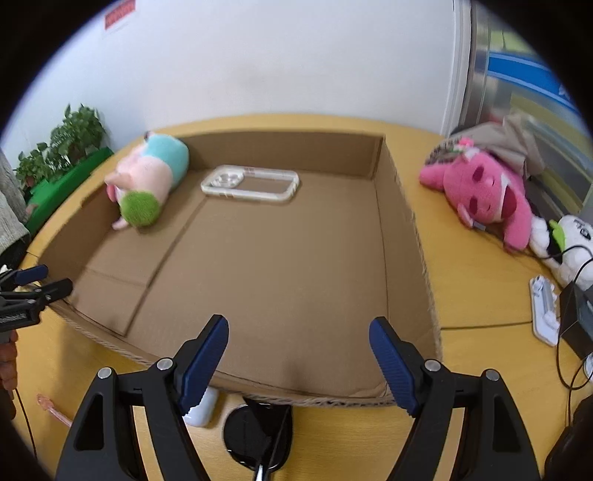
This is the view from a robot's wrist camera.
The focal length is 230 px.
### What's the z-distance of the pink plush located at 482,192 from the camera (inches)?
9 inches

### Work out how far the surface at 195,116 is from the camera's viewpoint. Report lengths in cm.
71 centimeters

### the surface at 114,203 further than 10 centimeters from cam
yes

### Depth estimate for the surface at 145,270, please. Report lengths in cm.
23 centimeters

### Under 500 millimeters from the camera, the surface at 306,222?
yes

